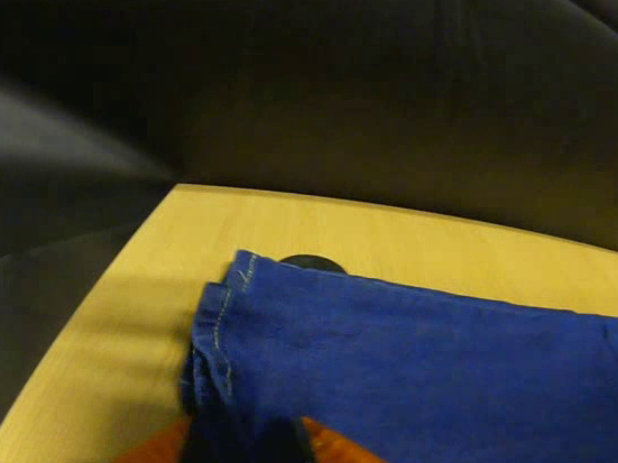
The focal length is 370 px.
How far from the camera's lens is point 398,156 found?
308 mm

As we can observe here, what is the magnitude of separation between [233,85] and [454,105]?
0.567 feet

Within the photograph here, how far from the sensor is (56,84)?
8.93 inches

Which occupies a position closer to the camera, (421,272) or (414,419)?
(414,419)

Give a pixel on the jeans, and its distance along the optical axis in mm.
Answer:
(458, 382), 185 mm

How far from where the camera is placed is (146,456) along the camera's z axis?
3.38 inches

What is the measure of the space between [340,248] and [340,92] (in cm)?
14.4

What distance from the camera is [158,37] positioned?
0.213 metres

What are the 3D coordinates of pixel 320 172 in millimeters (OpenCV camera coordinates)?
(11, -63, 333)

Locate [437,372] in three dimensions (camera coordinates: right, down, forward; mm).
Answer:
(81, 93, 192)

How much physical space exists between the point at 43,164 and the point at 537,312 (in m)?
0.460

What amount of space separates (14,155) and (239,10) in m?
0.243

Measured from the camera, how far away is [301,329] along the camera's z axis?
206 millimetres

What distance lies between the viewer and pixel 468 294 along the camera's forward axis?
0.892ft

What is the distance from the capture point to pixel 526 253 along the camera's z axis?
342 millimetres

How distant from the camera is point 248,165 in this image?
329mm

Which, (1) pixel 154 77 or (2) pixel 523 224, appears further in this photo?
(2) pixel 523 224
